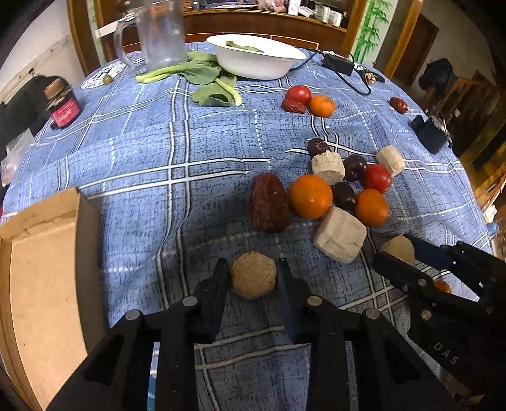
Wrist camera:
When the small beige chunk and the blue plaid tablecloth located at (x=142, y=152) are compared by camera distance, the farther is the blue plaid tablecloth.
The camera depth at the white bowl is 19 cm.
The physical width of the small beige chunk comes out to 3 cm.
